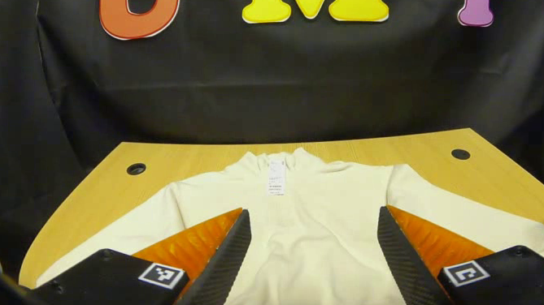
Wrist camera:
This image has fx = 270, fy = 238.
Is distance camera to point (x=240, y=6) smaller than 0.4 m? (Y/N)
N
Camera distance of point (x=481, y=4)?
0.405 m
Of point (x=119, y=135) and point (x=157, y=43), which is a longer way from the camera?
point (x=119, y=135)
